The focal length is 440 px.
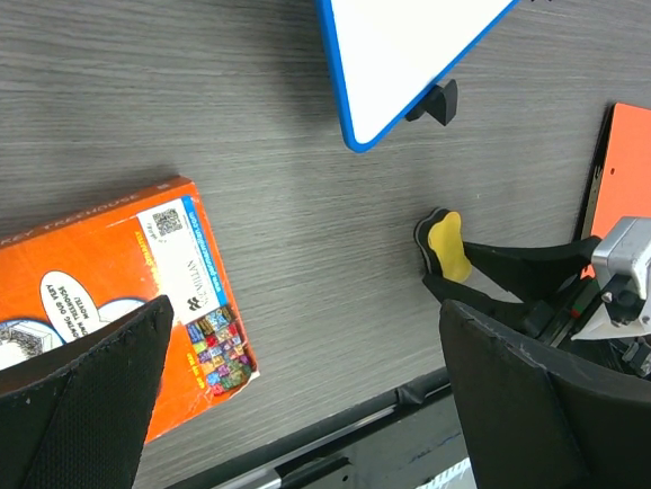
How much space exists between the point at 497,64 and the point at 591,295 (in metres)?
0.21

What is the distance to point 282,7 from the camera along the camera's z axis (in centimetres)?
25.5

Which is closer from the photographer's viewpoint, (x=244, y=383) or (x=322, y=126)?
(x=244, y=383)

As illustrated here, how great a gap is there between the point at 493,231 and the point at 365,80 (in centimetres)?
25.7

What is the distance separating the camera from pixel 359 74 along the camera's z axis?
22.9 cm

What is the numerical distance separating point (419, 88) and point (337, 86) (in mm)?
84

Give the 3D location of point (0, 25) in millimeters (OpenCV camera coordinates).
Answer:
(-139, -94, 187)

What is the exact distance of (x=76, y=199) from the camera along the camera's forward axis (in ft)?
0.72

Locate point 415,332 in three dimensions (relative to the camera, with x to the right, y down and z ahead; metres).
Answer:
(0.083, 0.082, 0.409)

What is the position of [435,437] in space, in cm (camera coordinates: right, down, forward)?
(11.8, 20.8, 47.4)

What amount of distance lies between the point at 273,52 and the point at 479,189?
0.23 m

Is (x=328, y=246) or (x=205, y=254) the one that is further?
(x=328, y=246)

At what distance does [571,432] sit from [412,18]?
0.729ft

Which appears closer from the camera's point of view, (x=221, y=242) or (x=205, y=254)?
(x=205, y=254)

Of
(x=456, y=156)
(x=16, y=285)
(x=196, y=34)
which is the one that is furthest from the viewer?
(x=456, y=156)

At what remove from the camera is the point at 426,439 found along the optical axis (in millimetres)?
465

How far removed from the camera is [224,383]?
0.866 feet

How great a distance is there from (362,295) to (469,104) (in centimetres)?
18.0

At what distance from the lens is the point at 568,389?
7.7 cm

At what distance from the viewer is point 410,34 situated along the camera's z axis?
0.24 metres

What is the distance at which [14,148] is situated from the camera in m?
0.20

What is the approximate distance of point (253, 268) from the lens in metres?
0.29

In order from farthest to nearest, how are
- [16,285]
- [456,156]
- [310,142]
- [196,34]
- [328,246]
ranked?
[456,156], [328,246], [310,142], [196,34], [16,285]
